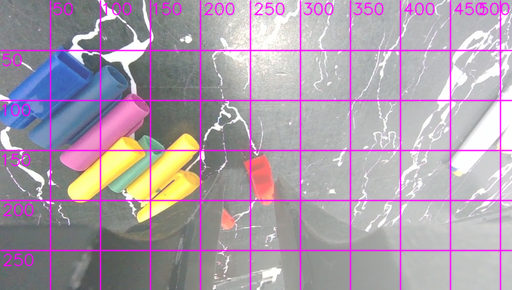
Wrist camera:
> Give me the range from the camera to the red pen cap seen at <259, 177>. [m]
0.152 meters
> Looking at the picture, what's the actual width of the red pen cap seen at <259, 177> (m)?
0.013 meters
